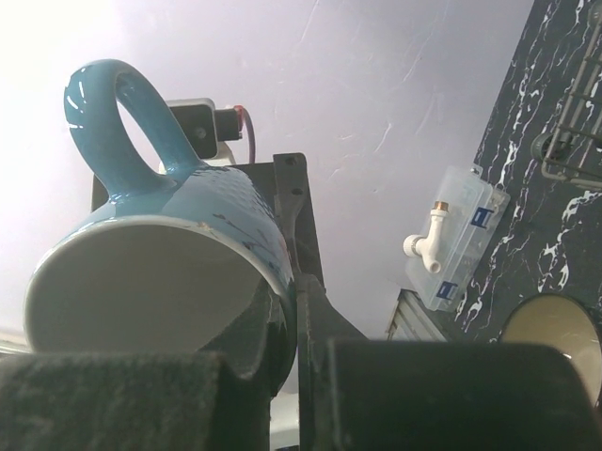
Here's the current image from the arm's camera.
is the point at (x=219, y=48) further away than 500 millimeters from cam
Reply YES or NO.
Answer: YES
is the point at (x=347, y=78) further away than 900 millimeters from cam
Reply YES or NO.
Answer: NO
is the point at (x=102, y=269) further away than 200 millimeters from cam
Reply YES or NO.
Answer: NO
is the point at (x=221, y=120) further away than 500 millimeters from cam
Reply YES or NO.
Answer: NO
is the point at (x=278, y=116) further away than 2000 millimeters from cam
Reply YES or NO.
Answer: NO
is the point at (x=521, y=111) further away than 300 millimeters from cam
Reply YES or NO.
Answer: YES
